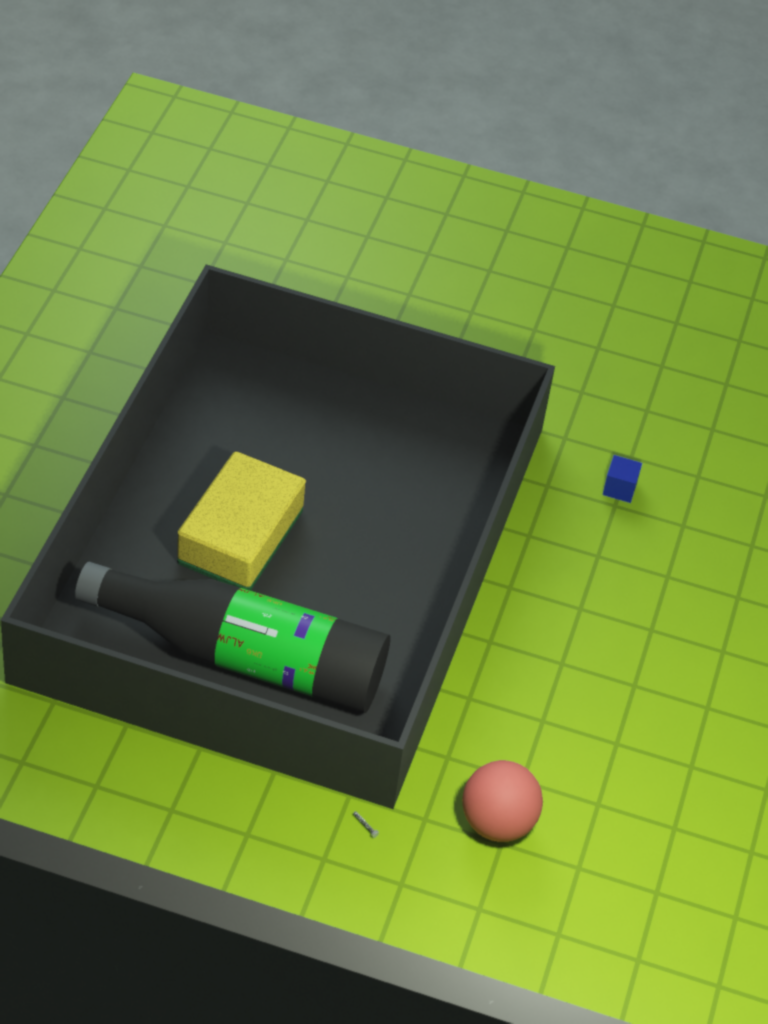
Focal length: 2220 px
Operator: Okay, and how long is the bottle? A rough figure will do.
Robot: 0.2 m
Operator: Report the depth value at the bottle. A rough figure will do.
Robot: 1.6 m
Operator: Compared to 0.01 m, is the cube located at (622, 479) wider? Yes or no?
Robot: Yes
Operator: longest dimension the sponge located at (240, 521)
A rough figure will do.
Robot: 0.1 m
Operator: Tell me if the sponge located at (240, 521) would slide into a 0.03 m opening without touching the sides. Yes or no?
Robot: No
